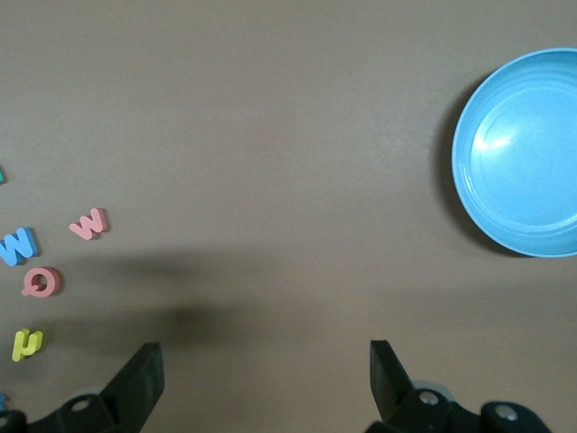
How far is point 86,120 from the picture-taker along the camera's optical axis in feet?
1.185

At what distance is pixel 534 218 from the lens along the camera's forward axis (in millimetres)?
353

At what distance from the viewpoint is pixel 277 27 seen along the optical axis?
13.86 inches

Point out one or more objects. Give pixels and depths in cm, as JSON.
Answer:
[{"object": "blue plate", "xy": [530, 153], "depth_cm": 35.1}]

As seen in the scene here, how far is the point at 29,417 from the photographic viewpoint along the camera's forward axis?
384 millimetres

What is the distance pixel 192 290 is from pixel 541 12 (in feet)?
1.479

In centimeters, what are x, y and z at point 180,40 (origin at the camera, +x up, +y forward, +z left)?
(17.8, 35.4, 10.9)

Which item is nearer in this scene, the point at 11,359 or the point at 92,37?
the point at 92,37

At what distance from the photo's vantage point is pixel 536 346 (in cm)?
36.6

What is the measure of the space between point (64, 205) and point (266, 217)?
213 millimetres

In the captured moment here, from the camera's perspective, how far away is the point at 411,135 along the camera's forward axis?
356mm

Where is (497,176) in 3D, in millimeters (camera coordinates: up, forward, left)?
(40, 353, -212)

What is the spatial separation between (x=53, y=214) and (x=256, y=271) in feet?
0.728

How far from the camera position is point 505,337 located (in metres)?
0.367

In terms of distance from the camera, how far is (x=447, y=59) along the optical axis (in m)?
0.351

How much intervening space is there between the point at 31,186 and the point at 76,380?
21.5 centimetres
